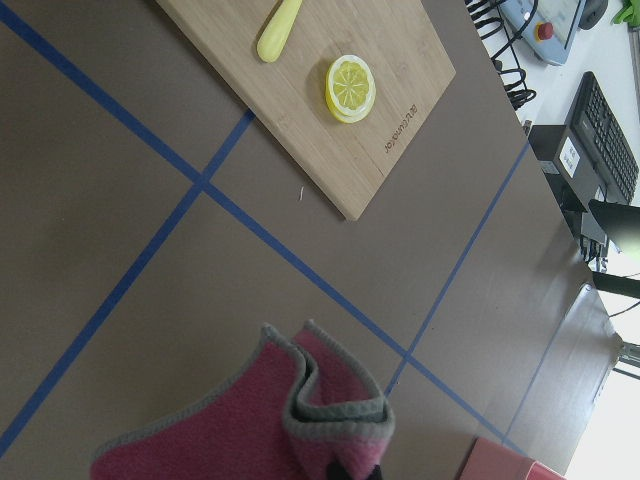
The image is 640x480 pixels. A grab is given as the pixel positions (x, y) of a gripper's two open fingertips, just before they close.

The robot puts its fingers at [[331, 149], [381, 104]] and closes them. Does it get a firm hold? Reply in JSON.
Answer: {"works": false, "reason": "slips"}

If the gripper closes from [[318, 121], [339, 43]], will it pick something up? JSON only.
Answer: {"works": true}

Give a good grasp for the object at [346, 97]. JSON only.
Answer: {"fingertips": [[339, 45], [345, 133]]}

